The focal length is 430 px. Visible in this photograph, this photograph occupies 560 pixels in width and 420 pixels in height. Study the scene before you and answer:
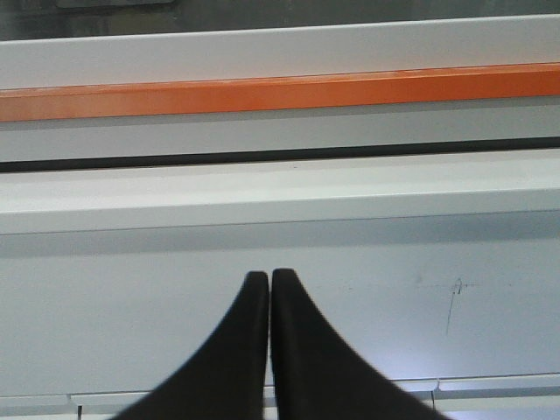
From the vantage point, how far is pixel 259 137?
0.370m

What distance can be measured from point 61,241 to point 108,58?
15.2 cm

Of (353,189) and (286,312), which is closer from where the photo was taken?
(286,312)

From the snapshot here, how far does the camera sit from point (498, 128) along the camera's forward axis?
0.365 m

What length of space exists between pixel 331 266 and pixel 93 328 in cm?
22.4

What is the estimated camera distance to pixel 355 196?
322 millimetres

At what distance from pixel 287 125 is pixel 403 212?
4.64 inches

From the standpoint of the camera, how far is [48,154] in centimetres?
37.7

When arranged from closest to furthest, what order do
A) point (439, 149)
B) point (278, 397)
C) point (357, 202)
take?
1. point (278, 397)
2. point (357, 202)
3. point (439, 149)

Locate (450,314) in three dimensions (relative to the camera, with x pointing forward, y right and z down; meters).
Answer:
(0.392, 0.164, 0.111)

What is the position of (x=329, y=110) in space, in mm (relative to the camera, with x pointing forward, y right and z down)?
(353, 49, -67)

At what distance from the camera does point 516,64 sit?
0.346m

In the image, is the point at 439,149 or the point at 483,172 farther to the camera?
the point at 439,149

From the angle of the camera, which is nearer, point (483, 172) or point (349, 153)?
point (483, 172)

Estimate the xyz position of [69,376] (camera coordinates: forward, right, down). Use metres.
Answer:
(0.431, -0.198, 0.184)

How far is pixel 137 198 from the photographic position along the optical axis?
0.330 meters

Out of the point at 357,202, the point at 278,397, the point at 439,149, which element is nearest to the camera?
the point at 278,397

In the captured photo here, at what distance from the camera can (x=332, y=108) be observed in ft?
1.154

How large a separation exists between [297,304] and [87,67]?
12.69 inches

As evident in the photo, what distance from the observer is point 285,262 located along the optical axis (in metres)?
0.362

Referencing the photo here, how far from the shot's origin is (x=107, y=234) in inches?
13.52

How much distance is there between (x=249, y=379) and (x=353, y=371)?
1.7 centimetres

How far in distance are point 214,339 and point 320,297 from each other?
313 mm
